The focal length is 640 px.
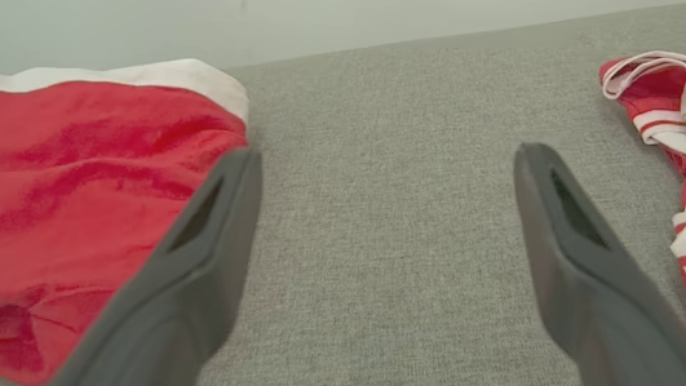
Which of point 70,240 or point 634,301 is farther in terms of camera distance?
point 70,240

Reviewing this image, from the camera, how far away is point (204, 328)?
0.087 m

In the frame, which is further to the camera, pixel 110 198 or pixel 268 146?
pixel 268 146

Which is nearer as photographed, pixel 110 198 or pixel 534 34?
pixel 110 198

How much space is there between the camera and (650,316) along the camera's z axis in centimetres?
7.3

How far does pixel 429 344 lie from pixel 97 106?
0.202m

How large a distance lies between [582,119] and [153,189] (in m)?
0.217

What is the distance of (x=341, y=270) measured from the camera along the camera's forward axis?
0.890ft

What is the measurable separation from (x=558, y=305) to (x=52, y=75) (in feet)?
1.064

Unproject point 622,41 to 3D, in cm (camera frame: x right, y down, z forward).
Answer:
(18.7, -10.2, 39.7)

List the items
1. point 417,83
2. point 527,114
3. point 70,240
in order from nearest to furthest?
point 70,240 → point 527,114 → point 417,83

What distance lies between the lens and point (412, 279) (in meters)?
0.260

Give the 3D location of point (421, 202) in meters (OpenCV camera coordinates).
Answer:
(0.038, 0.004, 0.295)

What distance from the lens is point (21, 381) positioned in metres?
0.243

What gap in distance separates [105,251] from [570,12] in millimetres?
541

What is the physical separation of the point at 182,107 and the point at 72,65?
451mm

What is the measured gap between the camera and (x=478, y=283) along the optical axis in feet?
0.819

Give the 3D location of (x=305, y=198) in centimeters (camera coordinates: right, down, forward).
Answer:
(-1.8, 0.2, 31.5)

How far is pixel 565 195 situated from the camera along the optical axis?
95mm

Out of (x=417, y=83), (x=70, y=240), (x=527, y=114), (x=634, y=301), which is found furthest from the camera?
(x=417, y=83)

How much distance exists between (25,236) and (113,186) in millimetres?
39

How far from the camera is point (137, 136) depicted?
0.316 metres

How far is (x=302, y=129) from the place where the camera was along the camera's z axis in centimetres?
37.2
